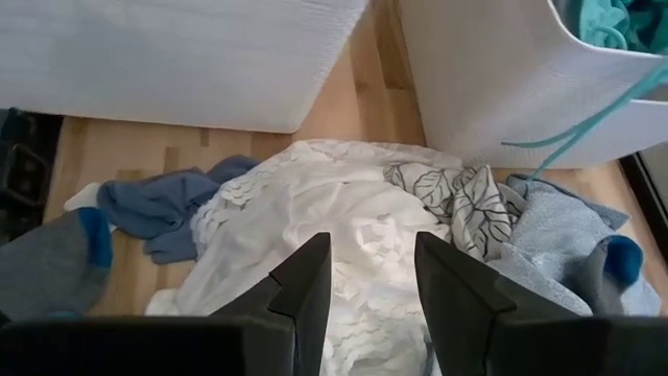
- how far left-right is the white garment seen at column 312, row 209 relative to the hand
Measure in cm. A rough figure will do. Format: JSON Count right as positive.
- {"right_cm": -3}
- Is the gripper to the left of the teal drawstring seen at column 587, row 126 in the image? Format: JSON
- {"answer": true}
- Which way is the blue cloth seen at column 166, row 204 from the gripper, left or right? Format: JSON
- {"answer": "left"}
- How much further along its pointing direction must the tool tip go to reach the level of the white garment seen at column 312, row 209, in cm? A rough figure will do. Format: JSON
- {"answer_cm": 19}
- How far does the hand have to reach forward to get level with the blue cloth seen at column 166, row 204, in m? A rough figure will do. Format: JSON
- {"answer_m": 0.19}
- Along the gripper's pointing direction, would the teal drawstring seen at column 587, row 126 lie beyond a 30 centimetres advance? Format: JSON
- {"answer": false}
